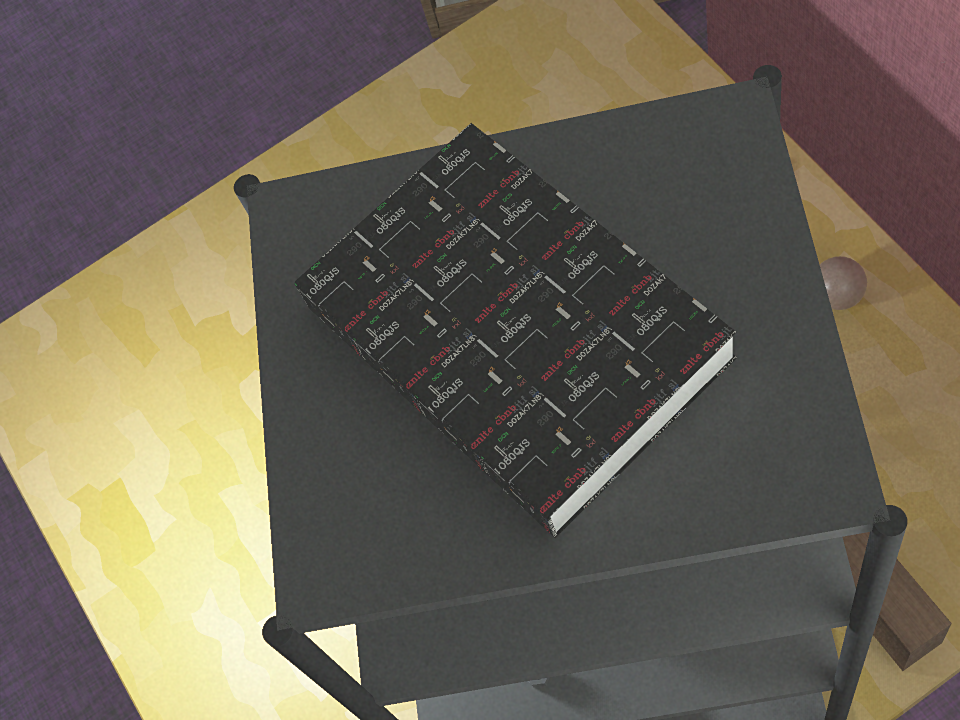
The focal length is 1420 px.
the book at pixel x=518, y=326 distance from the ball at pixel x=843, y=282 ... 74 cm
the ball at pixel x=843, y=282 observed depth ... 147 cm
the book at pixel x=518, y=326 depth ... 83 cm
